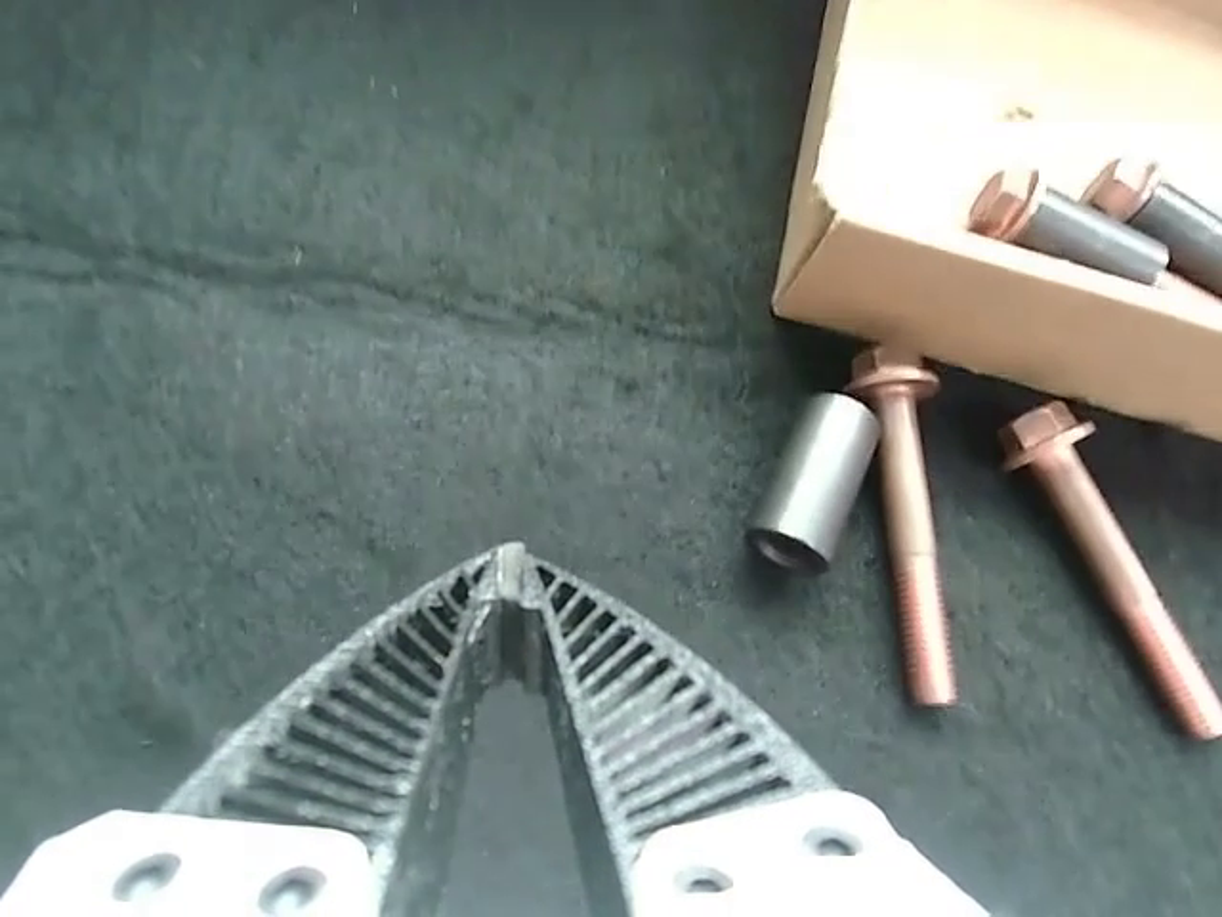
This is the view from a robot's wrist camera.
width of the loose sleeve seen at (816,484) in scene - 1.7cm.
the bolts seen at (915,537) camera depth - 18.2cm.
the loose sleeve seen at (816,484) distance to camera - 17.6cm.
